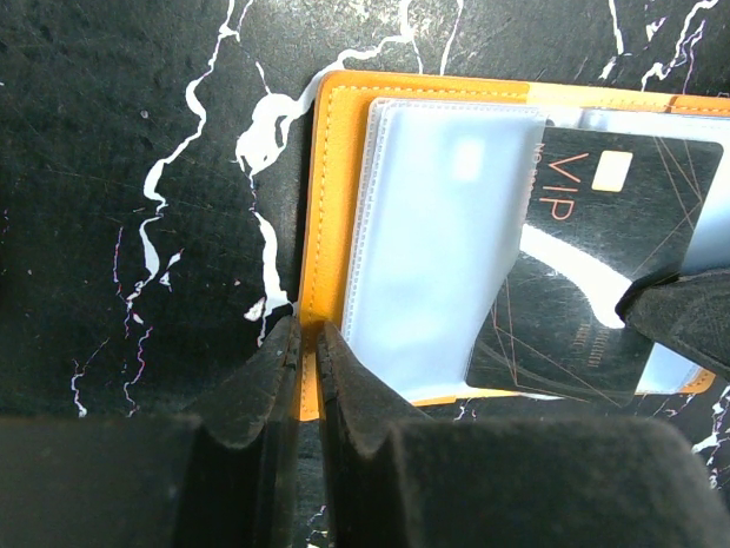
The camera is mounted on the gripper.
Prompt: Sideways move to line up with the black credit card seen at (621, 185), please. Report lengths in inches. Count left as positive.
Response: -3.5

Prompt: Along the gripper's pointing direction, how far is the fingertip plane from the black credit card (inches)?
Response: 1.1

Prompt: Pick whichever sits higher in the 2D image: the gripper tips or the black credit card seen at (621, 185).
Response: the black credit card seen at (621, 185)

